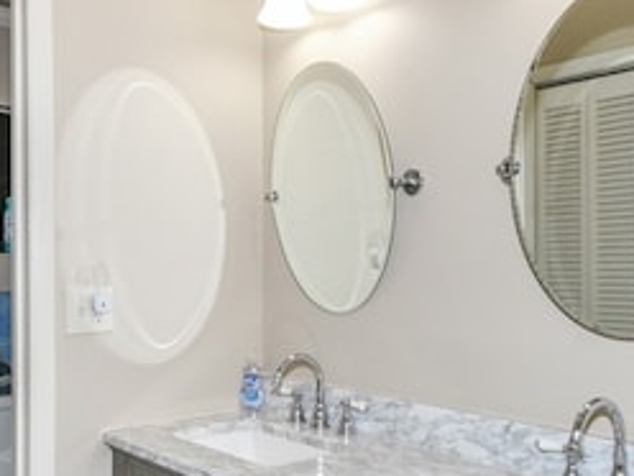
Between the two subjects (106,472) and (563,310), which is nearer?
(563,310)

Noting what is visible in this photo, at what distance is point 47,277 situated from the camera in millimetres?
2046

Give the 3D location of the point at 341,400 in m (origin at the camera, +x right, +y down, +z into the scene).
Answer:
(0.07, 0.46, 2.18)

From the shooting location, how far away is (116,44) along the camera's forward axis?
2229 millimetres

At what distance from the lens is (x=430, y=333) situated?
1.98 m

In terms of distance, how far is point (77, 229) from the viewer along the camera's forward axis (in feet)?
6.98

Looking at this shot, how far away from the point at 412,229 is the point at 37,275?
3.19 feet

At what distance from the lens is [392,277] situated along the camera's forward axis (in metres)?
2.09

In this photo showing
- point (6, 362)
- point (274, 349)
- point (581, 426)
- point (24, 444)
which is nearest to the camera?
point (581, 426)

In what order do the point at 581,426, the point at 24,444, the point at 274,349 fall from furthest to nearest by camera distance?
the point at 274,349
the point at 24,444
the point at 581,426

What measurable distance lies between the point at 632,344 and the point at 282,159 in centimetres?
125

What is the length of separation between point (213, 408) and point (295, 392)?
0.89ft

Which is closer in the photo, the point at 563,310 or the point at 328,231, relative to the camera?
the point at 563,310

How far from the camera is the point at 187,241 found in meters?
2.35

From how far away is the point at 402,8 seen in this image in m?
2.09

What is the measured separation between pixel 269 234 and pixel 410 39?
0.78m

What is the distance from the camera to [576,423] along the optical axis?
61.8 inches

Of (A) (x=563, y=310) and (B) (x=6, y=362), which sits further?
(B) (x=6, y=362)

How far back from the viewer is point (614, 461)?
152cm

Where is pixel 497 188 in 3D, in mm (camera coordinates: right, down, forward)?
(422, -113, 1834)

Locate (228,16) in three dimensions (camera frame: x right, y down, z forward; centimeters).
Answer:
(-27, -68, 249)

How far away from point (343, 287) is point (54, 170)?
0.84m

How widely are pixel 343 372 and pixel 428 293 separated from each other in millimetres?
388
